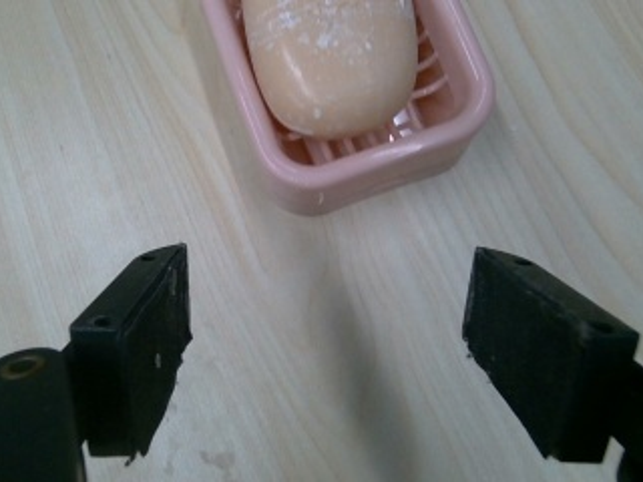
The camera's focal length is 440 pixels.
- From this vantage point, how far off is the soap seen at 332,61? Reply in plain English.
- Roughly 5.6 inches from the viewpoint.
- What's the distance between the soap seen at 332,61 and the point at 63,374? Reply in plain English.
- About 4.7 inches apart.
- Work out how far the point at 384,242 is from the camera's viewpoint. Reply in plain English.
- It's about 6.9 inches away.
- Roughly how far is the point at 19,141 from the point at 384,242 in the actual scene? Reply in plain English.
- About 6.4 inches, straight-line.
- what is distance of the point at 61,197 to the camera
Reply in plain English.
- Somewhere near 6.9 inches.
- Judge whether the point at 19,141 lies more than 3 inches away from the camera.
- Yes.
